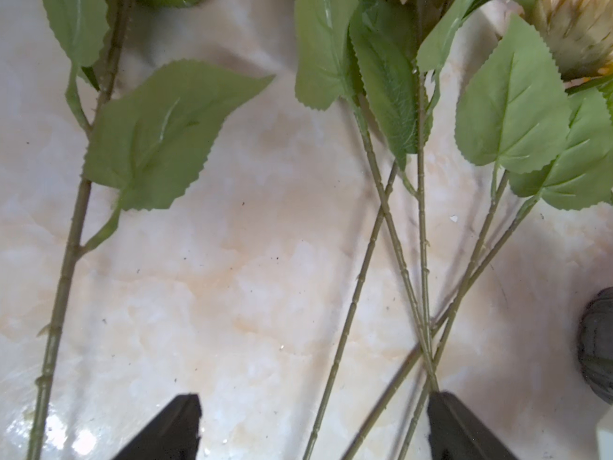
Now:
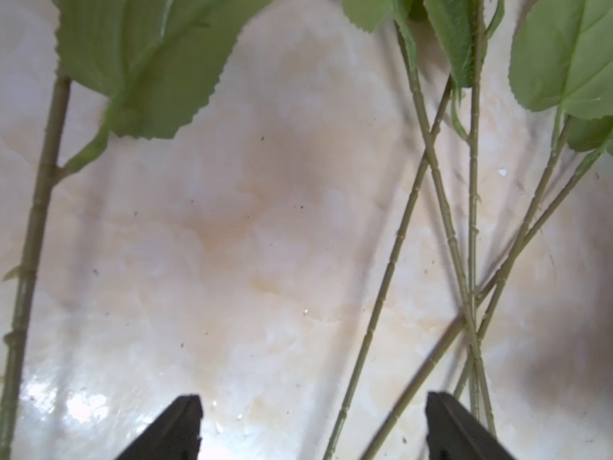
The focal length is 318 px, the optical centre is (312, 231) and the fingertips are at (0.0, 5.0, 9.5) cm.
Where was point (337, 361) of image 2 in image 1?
[310, 389]
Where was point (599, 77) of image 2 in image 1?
[526, 139]
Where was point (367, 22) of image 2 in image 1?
[321, 103]
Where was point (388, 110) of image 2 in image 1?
[351, 173]
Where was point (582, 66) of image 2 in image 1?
[511, 129]
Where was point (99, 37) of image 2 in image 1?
[114, 151]
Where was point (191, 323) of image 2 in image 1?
[183, 360]
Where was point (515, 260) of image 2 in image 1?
[465, 295]
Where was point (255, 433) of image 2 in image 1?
[238, 456]
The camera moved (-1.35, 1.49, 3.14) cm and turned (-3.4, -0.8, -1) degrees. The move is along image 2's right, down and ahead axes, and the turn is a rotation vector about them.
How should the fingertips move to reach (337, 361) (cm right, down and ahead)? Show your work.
Same point in image 1: (310, 389)
Lens distortion: small
Corrected for the turn = (310, 389) rotated by (3.4, 0.8, 1) degrees = (312, 366)
Shift in x = 312 - 337 = -25 px
Pixels from centre = 312 - 312 = 0 px
Depth = (focal length * move right - pixels from centre * move ahead) / shift = (318 * (-1.35) - 0 * 3.14) / (-25) = (-429.3 - 0) / (-25) = -429.3 / (-25) = 17.2 cm
Right of the camera ~ 1.4 cm
Down from the camera ~ 6.6 cm
Offset = (right, down, depth) - fingertips = (1.4, 6.6, 17.2) - (0.0, 5.0, 9.5) = (1.4, 1.6, 7.7) cm
Between the fingers? no
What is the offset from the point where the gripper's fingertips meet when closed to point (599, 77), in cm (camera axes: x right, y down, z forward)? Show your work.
Same point in image 1: (526, 139)
Lens distortion: small
Corrected for the turn = (526, 139) rotated by (3.4, 0.8, 1) degrees = (538, 121)
Shift in x = 538 - 599 = -61 px
Pixels from centre = 538 - 312 = 226 px
Depth = (focal length * move right - pixels from centre * move ahead) / shift = (318 * (-1.35) - 226 * 3.14) / (-61) = (-429.3 - 709.64) / (-61) = -1138.94 / (-61) = 18.7 cm
Right of the camera ~ 17.0 cm
Down from the camera ~ -8.5 cm
Offset = (right, down, depth) - fingertips = (17.0, -8.5, 18.7) - (0.0, 5.0, 9.5) = (17.0, -13.5, 9.2) cm
Between the fingers? no
